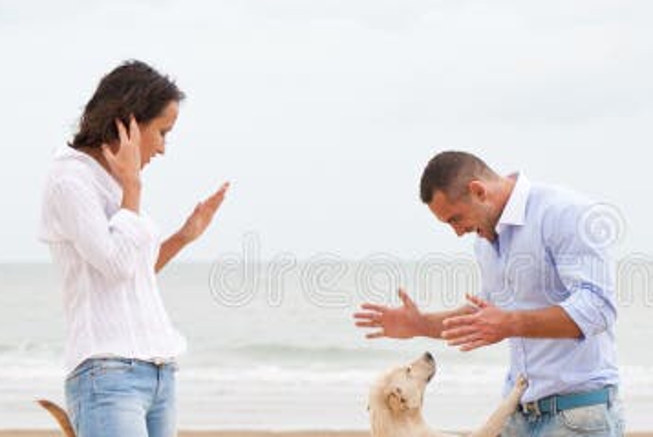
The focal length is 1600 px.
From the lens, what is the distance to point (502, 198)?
5.11 m

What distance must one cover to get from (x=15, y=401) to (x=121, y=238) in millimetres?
18959

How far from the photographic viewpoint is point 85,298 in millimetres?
4650

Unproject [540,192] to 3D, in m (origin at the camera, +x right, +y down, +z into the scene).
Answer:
(0.69, -0.08, 5.12)

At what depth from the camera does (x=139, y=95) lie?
4.75 m

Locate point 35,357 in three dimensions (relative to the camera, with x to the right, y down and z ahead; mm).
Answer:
(-6753, 3254, 38083)

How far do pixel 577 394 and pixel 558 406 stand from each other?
7 centimetres

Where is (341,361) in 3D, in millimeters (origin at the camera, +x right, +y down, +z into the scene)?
(314, 3052, 34237)

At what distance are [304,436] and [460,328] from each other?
1212 centimetres

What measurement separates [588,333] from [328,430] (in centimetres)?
1269

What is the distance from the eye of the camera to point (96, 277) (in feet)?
15.3

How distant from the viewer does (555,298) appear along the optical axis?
514cm

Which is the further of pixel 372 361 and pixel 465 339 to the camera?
pixel 372 361

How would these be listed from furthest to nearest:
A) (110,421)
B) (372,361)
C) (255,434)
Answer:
1. (372,361)
2. (255,434)
3. (110,421)

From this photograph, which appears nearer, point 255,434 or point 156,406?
point 156,406

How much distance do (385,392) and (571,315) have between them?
71cm

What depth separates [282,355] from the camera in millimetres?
35307

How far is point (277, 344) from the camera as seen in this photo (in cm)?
3709

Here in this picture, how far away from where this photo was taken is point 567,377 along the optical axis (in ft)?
16.6

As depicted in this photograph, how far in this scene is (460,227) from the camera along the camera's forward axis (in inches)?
200

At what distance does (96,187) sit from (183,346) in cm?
56

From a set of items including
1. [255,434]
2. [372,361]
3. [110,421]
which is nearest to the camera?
[110,421]
